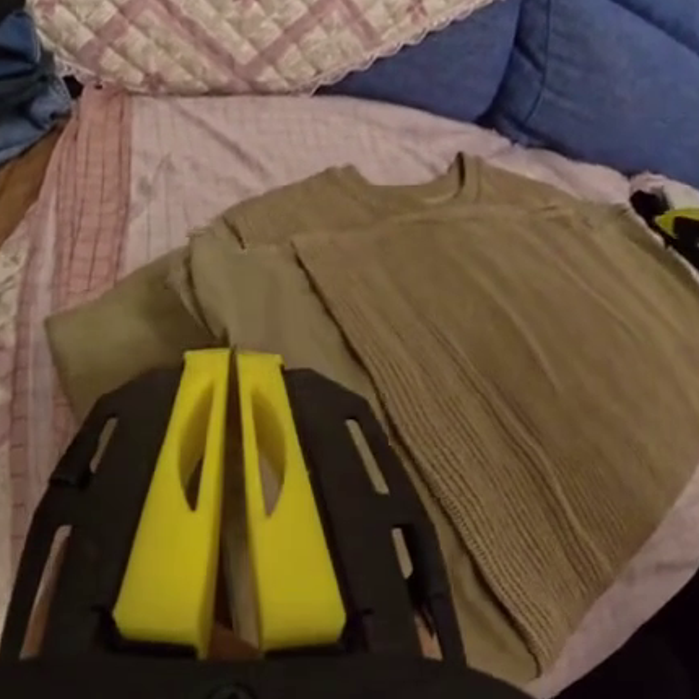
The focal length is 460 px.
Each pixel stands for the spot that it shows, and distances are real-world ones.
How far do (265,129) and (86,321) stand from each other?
46.5 centimetres

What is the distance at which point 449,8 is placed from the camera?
721 mm

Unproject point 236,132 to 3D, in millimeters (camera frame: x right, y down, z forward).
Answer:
(-165, -344, 659)

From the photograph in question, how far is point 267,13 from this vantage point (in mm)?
628

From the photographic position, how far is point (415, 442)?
16.21 inches

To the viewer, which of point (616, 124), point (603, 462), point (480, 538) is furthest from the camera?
point (616, 124)

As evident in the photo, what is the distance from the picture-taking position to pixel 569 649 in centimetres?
36.2

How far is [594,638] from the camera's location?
37.7 centimetres

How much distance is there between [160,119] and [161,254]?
31.4 cm

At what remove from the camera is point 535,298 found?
63.1 cm

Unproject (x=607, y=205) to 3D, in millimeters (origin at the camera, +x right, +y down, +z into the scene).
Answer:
(591, -314, 939)

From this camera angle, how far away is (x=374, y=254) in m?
0.551

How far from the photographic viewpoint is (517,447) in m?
0.454

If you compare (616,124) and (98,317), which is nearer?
(98,317)

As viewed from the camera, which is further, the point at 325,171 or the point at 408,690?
the point at 325,171

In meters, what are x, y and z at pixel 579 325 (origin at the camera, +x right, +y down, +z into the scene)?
(0.336, -0.034, 0.634)

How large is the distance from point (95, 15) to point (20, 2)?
12.5 centimetres

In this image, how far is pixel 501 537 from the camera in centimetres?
38.0

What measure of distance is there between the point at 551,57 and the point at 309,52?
1.937 ft

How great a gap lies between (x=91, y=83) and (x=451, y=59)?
67.8cm

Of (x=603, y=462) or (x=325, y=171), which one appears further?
(x=325, y=171)

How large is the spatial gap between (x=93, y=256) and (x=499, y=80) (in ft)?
3.141

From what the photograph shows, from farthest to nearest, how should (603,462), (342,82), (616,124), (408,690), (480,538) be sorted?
(616,124) > (342,82) > (603,462) > (480,538) > (408,690)
